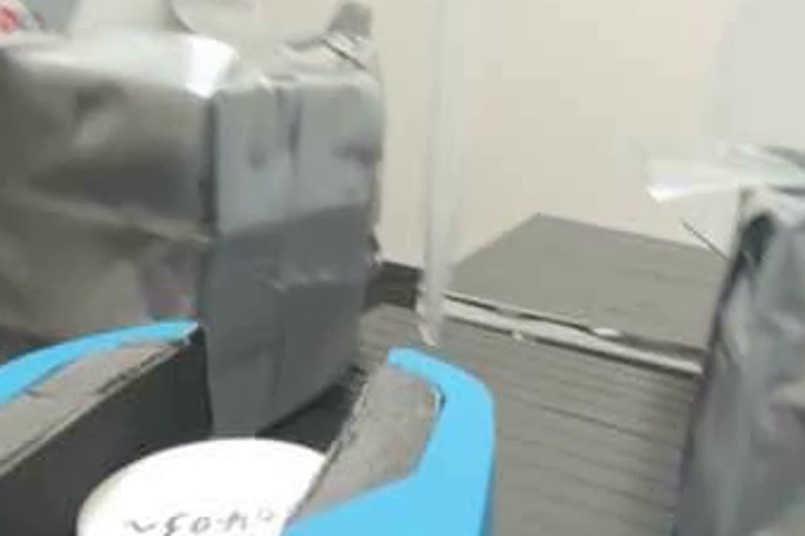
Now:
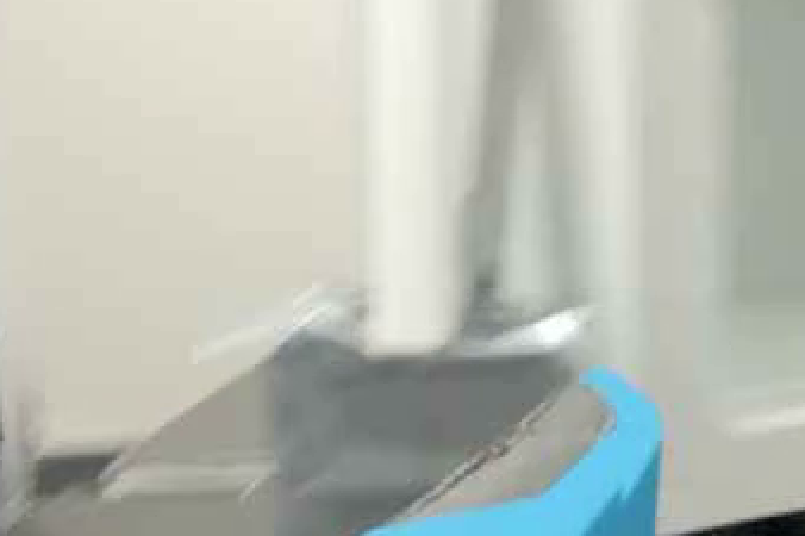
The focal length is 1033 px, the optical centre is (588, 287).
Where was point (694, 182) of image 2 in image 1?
out of view
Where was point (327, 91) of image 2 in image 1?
out of view
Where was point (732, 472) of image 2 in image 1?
out of view
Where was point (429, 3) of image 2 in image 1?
out of view
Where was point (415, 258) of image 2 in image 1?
out of view
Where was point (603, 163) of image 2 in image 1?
out of view
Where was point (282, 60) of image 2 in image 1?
out of view
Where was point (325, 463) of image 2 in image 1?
out of view
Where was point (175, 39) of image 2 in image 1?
out of view
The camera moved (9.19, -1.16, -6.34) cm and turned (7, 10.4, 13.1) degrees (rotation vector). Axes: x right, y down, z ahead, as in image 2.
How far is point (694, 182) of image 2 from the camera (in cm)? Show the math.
In image 1: out of view, so can't triangulate
Depth ~ 33.4 cm
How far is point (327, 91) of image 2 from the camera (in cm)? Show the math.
In image 1: out of view, so can't triangulate
Depth ~ 92.9 cm
